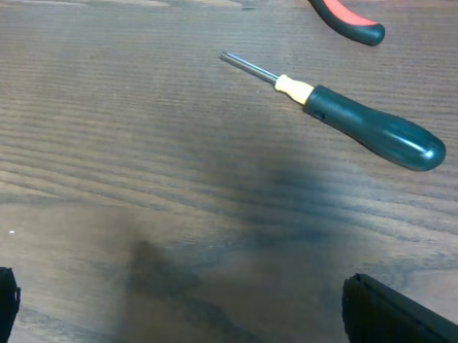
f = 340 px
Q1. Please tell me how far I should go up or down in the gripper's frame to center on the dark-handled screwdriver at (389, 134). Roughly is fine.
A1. up by 11 millimeters

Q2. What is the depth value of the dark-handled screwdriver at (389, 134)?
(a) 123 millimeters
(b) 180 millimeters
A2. b

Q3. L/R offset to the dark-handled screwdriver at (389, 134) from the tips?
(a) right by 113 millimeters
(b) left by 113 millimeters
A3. a

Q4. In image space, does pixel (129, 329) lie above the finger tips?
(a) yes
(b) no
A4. b

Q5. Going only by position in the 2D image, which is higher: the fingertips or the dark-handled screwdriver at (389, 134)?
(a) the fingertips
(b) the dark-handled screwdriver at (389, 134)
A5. b

